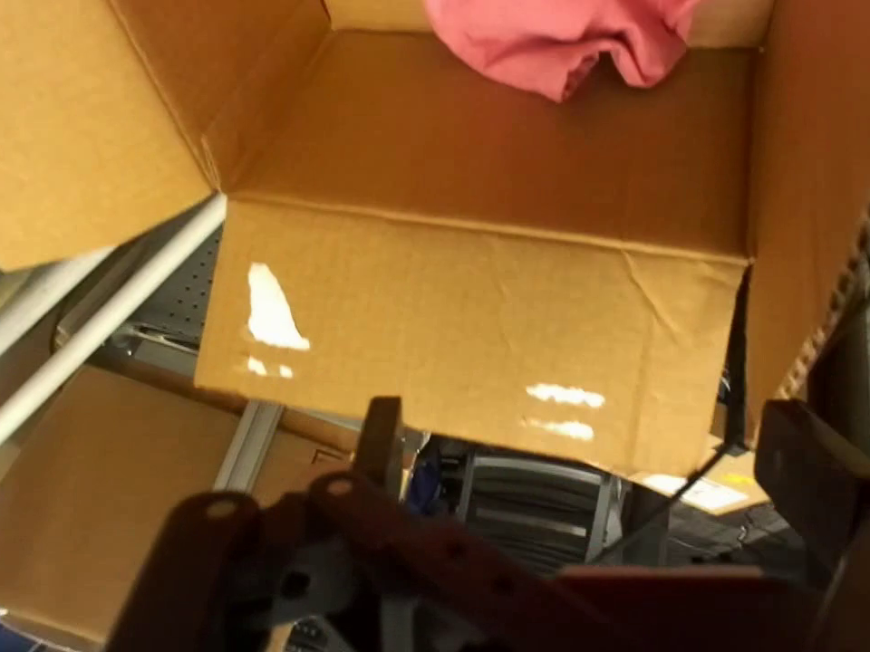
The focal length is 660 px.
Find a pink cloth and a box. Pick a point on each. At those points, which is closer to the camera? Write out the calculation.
Pink cloth: pixel (532, 42), depth ≈ 37.4 cm
Box: pixel (492, 243), depth ≈ 32.7 cm
Compare the depths: 32.7 < 37.4
Closer to the camera: box
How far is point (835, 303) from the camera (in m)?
0.17
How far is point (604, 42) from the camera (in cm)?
35.4
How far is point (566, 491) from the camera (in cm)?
211.2
